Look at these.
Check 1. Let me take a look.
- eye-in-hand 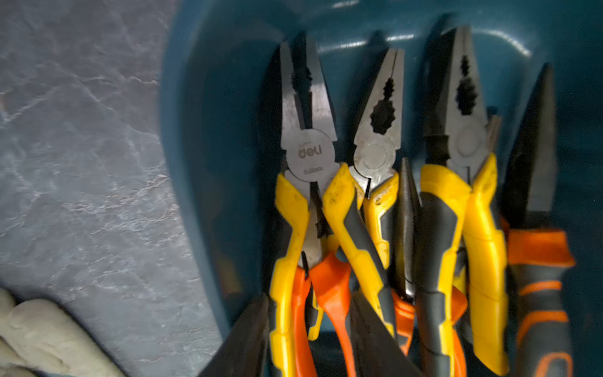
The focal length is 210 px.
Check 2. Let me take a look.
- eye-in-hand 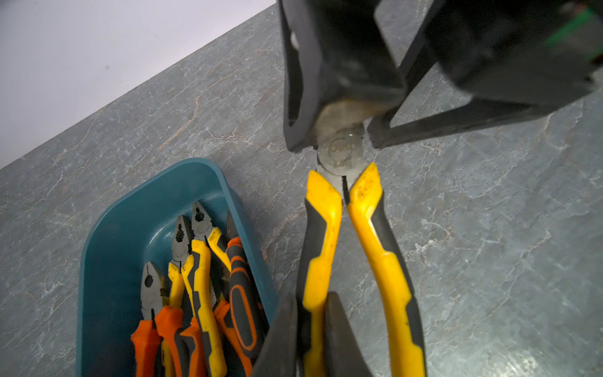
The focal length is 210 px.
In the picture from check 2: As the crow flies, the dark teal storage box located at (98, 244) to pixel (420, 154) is 14.6 inches.
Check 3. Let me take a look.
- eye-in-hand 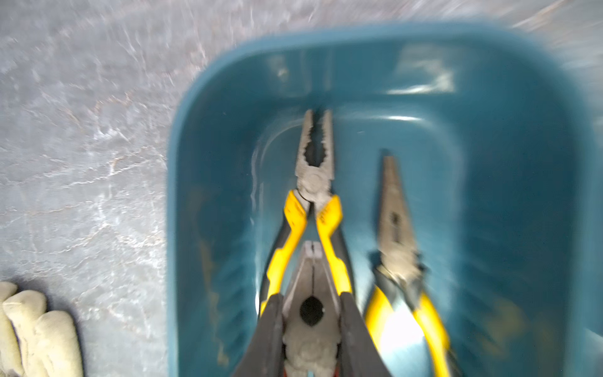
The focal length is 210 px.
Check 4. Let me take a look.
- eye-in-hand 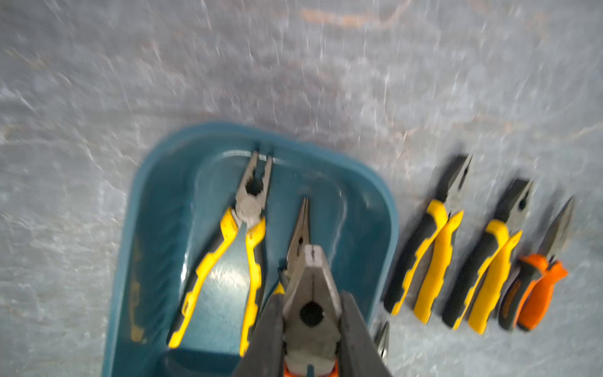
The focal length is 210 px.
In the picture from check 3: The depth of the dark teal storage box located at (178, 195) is 3.7 inches.
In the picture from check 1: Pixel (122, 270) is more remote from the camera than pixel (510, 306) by 1.7 inches.
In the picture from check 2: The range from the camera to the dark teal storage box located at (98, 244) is 9.1 inches.
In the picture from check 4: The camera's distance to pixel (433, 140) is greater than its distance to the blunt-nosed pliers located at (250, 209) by 1.5 inches.
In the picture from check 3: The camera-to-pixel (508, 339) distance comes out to 4.1 inches.
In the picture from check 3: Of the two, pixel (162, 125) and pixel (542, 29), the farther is pixel (162, 125).
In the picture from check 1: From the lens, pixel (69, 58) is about 4.2 inches away.
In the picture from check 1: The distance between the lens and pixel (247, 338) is 2.7 inches.
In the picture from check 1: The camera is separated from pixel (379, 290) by 3.8 inches.
